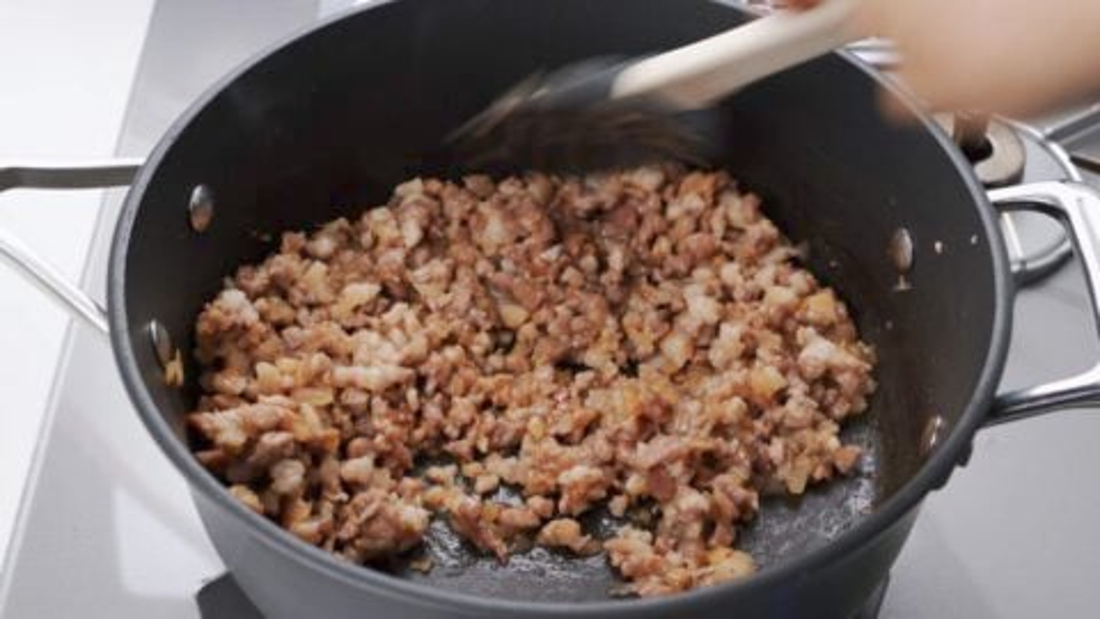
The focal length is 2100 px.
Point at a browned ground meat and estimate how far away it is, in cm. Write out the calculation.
Position in the image: (535, 370)
Opposite edges: (205, 379), (869, 365)
Apparent span = √((869 - 205)² + (379 - 365)²) = 664 px
True span ≈ 21.5 cm
Depth = focal length × true span / apparent span = 2100 × 21.5 / 664 = 68.0 cm
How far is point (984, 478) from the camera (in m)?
0.689
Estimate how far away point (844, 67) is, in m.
0.667
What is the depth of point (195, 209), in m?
0.662
